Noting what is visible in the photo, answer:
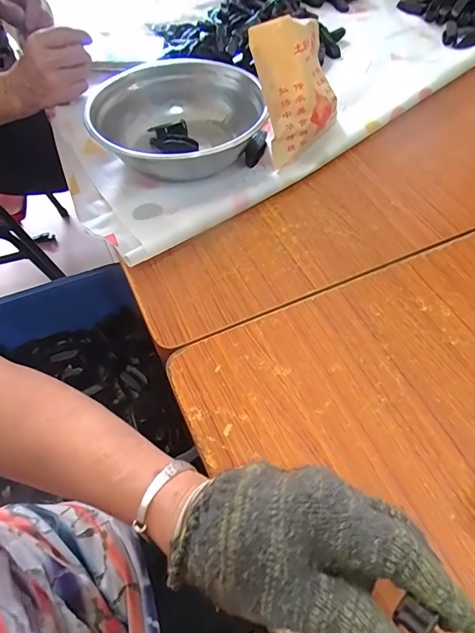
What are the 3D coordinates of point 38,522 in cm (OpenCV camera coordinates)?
(-19.4, 20.1, 39.5)

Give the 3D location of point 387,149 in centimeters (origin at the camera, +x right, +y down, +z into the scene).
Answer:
(18.7, -20.9, 50.5)

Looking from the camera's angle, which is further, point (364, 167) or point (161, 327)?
point (364, 167)

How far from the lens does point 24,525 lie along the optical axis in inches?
15.23

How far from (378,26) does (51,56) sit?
525 millimetres

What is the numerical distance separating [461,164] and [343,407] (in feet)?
1.164

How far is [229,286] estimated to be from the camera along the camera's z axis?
0.395 meters

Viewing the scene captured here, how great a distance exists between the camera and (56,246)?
46.55 inches

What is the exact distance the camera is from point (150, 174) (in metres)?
0.448

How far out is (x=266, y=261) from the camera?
41.2 centimetres

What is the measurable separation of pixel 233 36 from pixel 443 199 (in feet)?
1.236

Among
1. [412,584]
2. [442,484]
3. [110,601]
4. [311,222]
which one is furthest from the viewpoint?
[311,222]

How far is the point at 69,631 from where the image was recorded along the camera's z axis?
1.073 ft

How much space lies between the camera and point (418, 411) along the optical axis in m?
0.331

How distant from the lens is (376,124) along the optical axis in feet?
1.718

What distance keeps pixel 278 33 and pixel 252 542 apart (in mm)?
434

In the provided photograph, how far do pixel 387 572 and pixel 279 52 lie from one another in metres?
0.444

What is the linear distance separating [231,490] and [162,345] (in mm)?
161

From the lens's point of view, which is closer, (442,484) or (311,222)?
(442,484)

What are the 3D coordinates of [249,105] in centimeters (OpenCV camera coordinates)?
(1.4, -24.1, 46.2)

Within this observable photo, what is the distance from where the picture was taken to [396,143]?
511 mm

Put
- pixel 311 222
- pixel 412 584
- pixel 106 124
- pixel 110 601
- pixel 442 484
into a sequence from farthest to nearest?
pixel 106 124, pixel 311 222, pixel 110 601, pixel 442 484, pixel 412 584

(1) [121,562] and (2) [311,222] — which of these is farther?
(2) [311,222]
